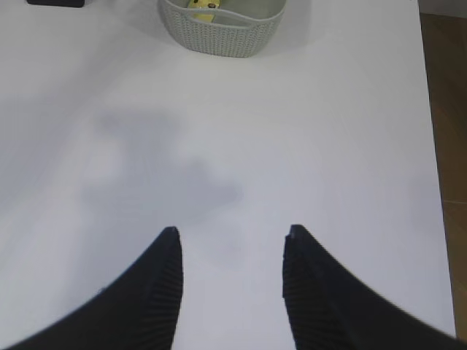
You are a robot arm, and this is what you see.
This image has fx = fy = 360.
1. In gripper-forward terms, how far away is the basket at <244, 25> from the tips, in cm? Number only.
34.2
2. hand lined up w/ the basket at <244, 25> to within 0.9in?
Nope.
